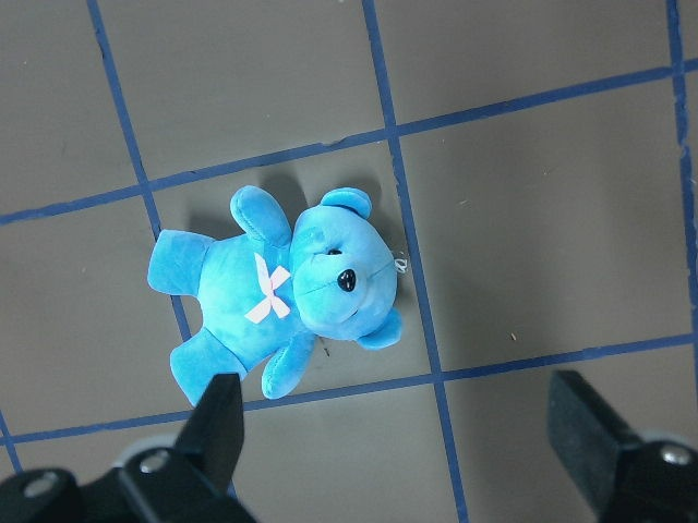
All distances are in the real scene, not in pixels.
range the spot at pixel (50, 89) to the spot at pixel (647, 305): 0.580m
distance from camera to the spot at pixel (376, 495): 0.499m
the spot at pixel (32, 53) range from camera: 0.467m
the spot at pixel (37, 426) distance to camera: 0.525m
